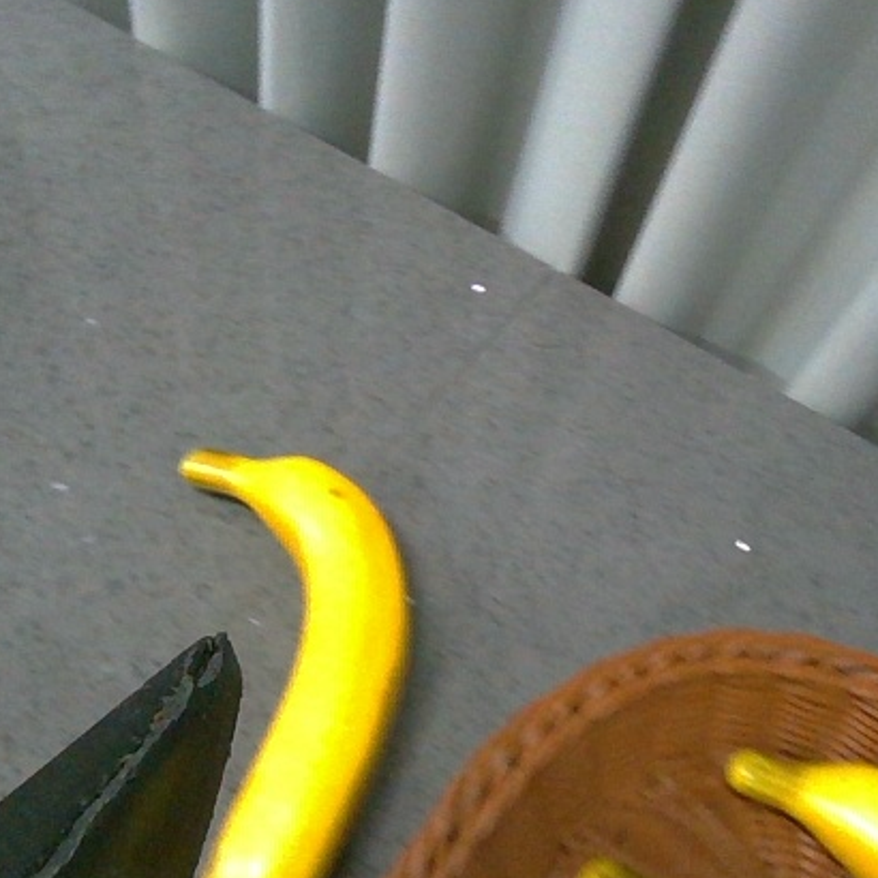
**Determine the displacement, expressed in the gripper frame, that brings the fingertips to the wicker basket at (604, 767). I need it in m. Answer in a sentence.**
To bring the fingertips to the wicker basket at (604, 767), the gripper must move 0.031 metres right, 0.170 metres down and 0.127 metres forward.

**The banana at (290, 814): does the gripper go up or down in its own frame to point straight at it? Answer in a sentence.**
To aim directly at the banana at (290, 814), the end effector must shift, in its own frame, down.

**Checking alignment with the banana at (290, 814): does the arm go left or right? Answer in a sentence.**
To reach the banana at (290, 814), the hand has to go left.

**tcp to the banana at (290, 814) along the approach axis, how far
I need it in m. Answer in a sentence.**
Projected onto the approach axis, the distance from the fingertips to the banana at (290, 814) comes to 0.095 metres.

